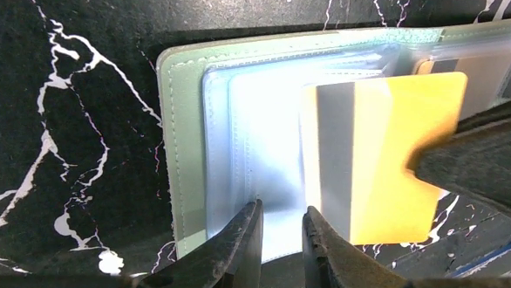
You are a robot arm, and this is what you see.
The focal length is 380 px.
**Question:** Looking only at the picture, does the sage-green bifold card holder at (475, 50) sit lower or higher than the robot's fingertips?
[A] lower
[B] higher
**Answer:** B

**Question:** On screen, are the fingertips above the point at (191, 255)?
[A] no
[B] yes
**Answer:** B

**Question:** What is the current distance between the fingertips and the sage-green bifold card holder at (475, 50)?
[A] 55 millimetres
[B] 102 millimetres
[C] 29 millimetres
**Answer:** B

